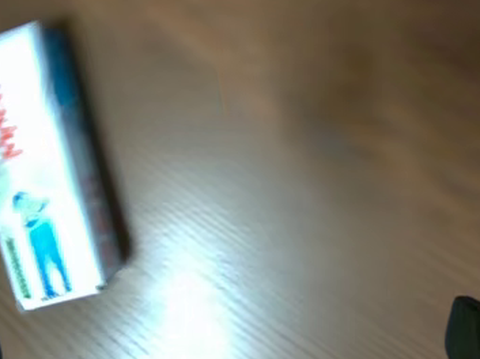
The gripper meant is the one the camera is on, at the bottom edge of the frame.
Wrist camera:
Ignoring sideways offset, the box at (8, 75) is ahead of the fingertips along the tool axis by 122 mm.
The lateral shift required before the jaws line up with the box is 90 mm to the left.
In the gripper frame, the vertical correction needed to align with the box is 35 mm up.
